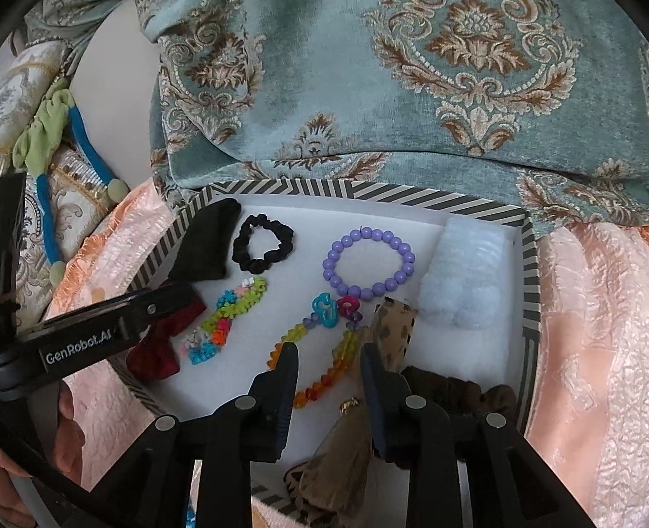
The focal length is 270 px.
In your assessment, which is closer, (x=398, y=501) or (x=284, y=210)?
(x=398, y=501)

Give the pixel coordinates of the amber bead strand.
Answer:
(322,381)

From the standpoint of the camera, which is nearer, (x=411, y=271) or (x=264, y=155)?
(x=411, y=271)

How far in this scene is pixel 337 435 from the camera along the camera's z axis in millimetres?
111

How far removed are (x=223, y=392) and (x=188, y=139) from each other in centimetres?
33.7

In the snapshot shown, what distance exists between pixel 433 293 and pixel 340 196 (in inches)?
5.03

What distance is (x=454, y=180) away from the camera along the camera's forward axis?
0.737 ft

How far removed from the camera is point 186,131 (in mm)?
313

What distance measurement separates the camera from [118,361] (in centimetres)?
19.0

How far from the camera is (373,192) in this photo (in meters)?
0.216

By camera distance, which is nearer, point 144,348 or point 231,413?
point 231,413

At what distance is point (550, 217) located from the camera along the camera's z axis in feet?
0.535

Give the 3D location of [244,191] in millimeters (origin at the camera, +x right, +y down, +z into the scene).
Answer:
(-88, -81, 281)

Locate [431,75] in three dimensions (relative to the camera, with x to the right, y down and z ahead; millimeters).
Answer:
(99, -180, 192)

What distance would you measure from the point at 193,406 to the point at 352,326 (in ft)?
0.447

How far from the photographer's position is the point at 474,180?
21.8cm

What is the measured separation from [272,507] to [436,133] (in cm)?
30.5

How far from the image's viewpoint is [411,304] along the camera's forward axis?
17.4cm
